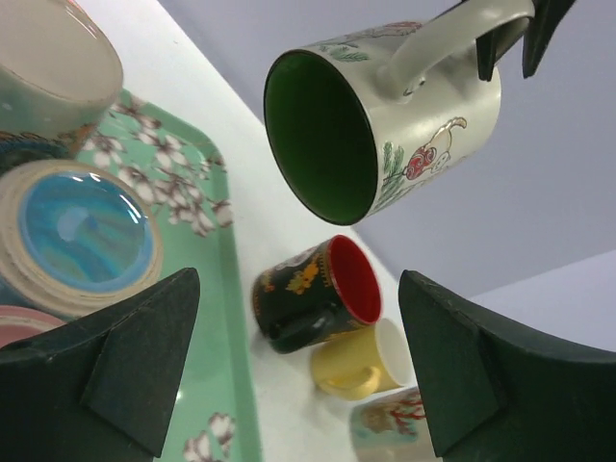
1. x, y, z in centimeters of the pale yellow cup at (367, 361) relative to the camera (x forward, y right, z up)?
(40.8, 6.6, -14.2)
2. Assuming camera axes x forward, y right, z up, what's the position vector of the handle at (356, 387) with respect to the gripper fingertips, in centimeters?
(23.6, 5.5, -14.2)
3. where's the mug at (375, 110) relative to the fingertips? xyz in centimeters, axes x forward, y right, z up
(2.3, 3.5, 7.3)
